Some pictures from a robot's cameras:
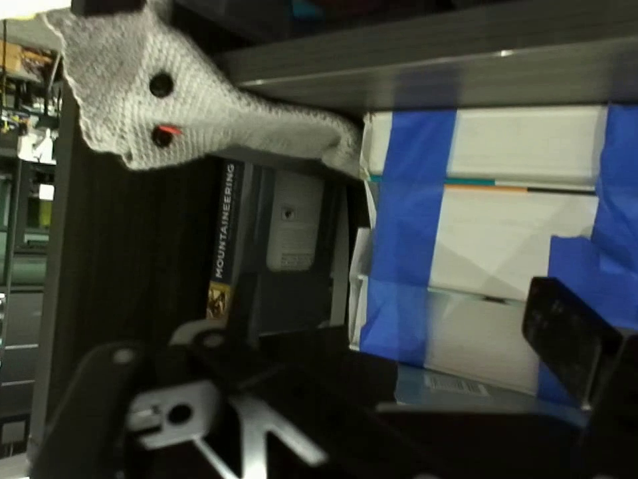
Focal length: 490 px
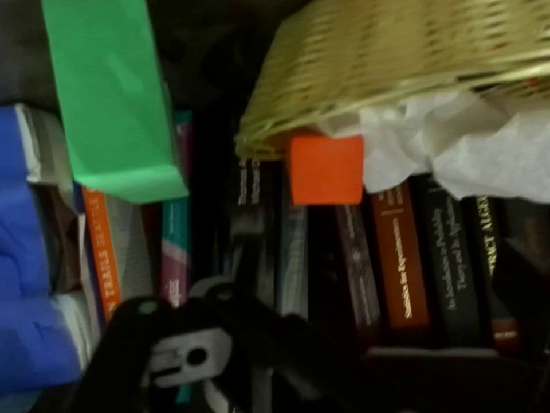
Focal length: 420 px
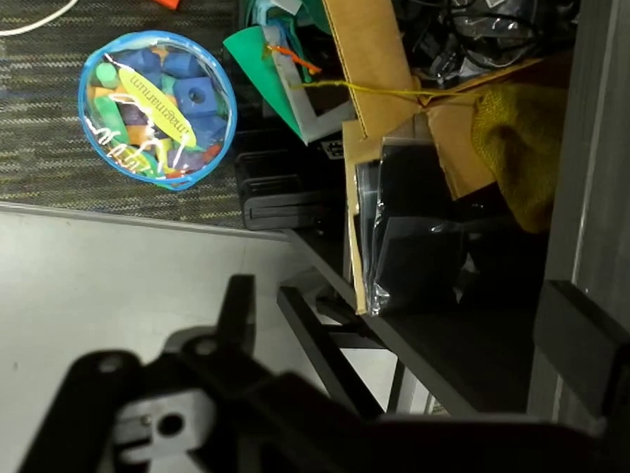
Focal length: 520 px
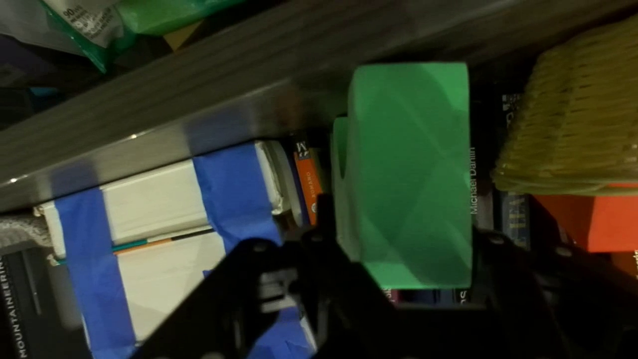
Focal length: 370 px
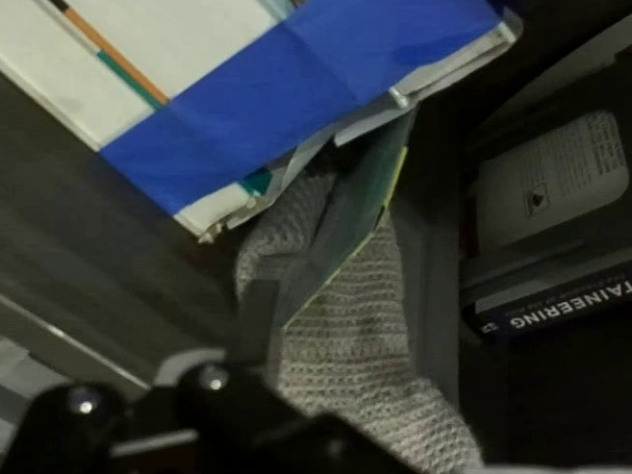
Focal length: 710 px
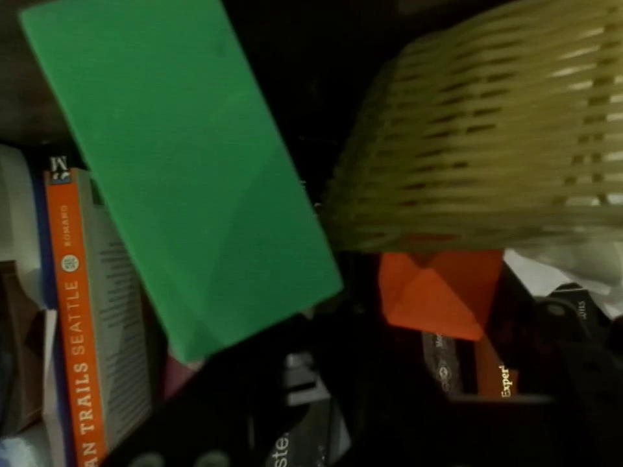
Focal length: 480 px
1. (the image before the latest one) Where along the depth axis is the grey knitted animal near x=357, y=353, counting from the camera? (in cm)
About 39.8 cm from the camera.
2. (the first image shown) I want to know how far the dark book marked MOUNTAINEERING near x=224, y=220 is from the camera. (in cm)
Somewhere near 57.7 cm.
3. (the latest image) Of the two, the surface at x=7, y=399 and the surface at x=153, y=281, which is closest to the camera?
The surface at x=153, y=281 sits closer.
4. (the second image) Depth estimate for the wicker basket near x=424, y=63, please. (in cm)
14.3 cm.
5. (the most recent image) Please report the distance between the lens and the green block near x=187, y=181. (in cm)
It's about 9.3 cm away.
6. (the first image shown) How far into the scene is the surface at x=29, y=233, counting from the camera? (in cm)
385.5 cm from the camera.
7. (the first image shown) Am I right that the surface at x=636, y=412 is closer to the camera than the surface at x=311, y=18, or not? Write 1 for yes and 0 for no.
1
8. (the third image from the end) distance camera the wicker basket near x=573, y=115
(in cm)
14.7 cm or so.
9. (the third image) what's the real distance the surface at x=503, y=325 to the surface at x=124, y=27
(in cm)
Straight line: 116.3 cm.
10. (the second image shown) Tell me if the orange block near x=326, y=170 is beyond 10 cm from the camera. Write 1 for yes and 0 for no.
1
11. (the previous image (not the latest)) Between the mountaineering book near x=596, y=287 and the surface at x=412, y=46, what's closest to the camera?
Should be the surface at x=412, y=46.
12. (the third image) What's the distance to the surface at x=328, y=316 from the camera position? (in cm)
It's 136.1 cm away.
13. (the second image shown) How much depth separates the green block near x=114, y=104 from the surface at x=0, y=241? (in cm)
Something like 11.0 cm.
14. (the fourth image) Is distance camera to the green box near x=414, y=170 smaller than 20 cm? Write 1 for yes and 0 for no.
1
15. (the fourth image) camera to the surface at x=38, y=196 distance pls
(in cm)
25.1 cm or so.
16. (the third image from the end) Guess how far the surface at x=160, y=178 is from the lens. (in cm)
26.3 cm or so.
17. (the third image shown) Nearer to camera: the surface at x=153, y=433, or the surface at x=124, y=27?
The surface at x=153, y=433 is nearer the lens.
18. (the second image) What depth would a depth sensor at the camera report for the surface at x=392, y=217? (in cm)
Its depth is about 31.2 cm.
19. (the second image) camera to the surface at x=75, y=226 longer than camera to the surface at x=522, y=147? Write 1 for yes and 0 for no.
1
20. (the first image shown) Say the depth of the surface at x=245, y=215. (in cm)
The surface at x=245, y=215 sits about 55.9 cm away.
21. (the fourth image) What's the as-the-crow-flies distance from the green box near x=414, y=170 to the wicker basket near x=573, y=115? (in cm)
About 8.1 cm, straight-line.
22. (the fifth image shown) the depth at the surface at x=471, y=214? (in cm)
The camera is 52.9 cm from the surface at x=471, y=214.
